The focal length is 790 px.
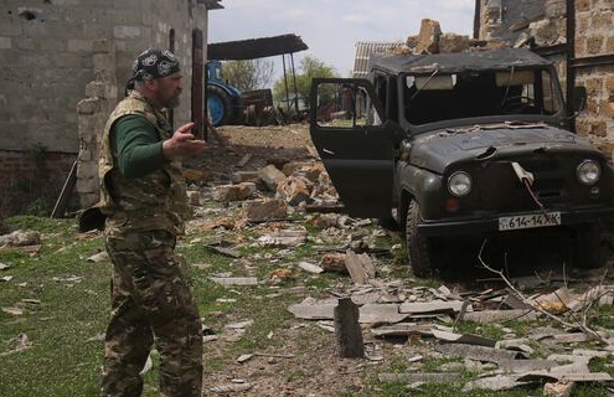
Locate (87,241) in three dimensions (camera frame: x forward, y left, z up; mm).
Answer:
(10033, 2713, -530)

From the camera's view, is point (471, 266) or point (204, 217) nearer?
point (471, 266)

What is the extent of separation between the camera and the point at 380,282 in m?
7.19

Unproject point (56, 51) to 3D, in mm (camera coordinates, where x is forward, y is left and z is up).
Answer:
(12930, 3990, 2352)

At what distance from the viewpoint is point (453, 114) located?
7931 millimetres

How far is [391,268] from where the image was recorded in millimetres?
7683

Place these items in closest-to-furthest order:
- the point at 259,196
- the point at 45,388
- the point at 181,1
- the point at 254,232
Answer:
the point at 45,388
the point at 254,232
the point at 259,196
the point at 181,1

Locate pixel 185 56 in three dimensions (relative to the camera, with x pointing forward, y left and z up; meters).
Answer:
(15.89, 2.40, 2.82)

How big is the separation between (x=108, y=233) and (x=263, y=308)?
3002 millimetres

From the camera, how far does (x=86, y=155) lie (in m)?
11.6

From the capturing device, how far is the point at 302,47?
2360 cm

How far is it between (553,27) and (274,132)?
13623mm

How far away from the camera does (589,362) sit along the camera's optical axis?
4931 mm

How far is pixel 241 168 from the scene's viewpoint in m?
15.4

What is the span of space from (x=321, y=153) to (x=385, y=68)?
3.68ft

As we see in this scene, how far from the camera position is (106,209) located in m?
3.85

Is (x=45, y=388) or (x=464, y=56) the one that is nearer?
(x=45, y=388)

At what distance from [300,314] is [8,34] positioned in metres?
8.89

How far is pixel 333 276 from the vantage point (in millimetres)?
7719

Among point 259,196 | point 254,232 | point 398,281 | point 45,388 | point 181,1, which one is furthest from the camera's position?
point 181,1

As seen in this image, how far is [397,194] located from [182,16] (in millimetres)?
9189

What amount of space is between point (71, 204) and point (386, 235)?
5.76m

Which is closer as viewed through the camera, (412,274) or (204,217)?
(412,274)
